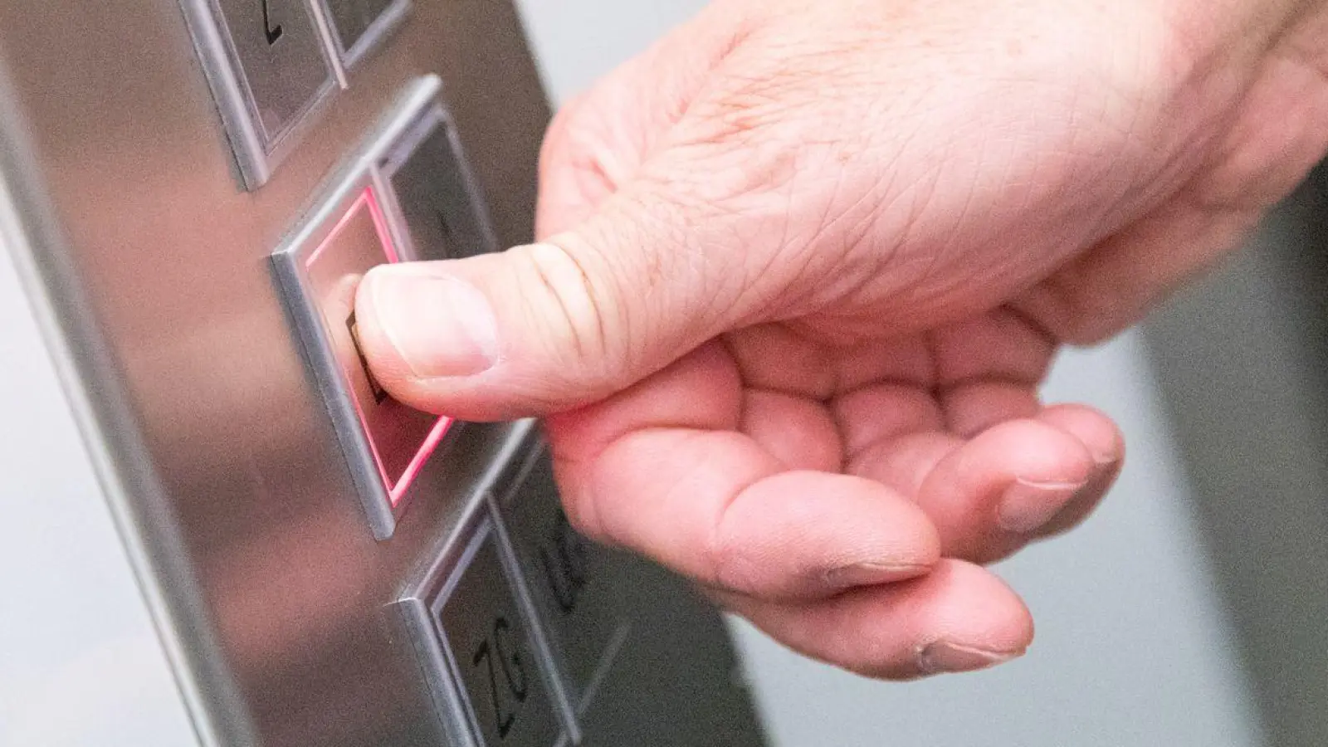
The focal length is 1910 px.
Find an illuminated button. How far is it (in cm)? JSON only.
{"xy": [343, 362], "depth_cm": 25.7}
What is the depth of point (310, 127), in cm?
25.5
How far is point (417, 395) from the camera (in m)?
0.269
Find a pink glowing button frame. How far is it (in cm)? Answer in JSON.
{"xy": [334, 366], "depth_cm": 25.4}
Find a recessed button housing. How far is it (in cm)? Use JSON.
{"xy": [340, 267], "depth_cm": 26.0}
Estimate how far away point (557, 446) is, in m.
0.325
